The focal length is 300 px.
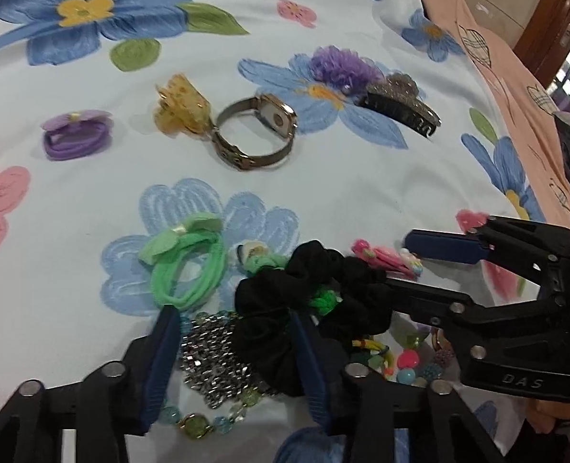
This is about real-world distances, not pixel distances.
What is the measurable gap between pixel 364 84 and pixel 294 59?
8.5 cm

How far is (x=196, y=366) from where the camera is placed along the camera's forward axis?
0.118 m

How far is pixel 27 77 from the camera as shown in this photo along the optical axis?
0.535ft

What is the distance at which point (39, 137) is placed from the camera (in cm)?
14.5

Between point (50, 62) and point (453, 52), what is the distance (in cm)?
60.8

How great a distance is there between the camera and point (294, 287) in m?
0.122

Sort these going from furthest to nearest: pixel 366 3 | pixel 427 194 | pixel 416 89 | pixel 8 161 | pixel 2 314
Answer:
pixel 366 3
pixel 416 89
pixel 427 194
pixel 8 161
pixel 2 314

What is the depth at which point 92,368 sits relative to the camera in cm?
10.0

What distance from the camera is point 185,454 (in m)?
0.094

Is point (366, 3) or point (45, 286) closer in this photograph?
point (45, 286)

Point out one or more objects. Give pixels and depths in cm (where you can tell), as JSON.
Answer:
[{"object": "watch", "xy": [257, 135], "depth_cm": 20.0}, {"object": "purple hair tie", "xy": [76, 135]}, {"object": "black scrunchie", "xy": [305, 293], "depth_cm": 12.4}, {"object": "silver chain bracelet", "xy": [215, 355]}, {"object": "green hair tie", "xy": [186, 264]}]

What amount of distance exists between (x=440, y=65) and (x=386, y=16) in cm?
14.0

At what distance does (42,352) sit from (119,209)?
0.087m

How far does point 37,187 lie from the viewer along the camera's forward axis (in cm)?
13.0

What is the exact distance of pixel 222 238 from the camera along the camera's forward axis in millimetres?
153

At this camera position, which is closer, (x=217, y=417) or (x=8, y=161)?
(x=217, y=417)

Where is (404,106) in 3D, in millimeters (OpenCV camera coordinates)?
(128, -127, 270)

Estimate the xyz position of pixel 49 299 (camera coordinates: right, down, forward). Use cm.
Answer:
(-11.3, 3.3, 10.6)
